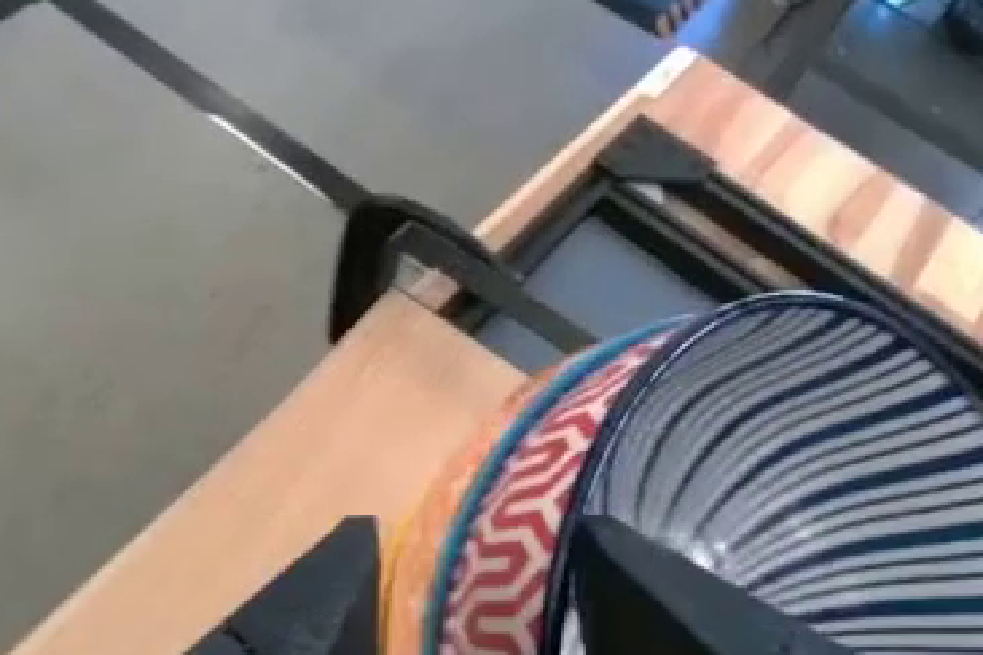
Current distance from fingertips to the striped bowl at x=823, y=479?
I estimate 8.9 centimetres.
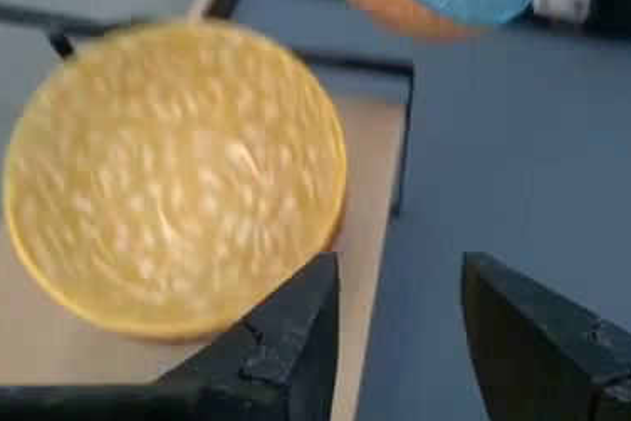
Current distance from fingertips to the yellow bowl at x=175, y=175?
I estimate 14.4 centimetres.
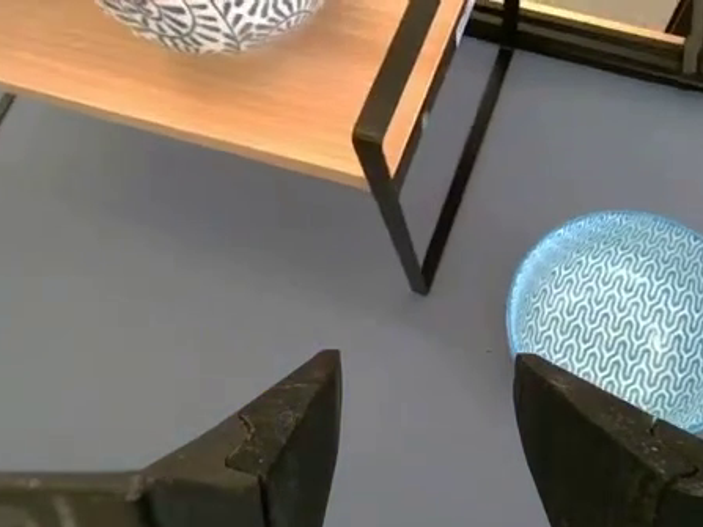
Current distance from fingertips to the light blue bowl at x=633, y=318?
I estimate 21.4 centimetres.
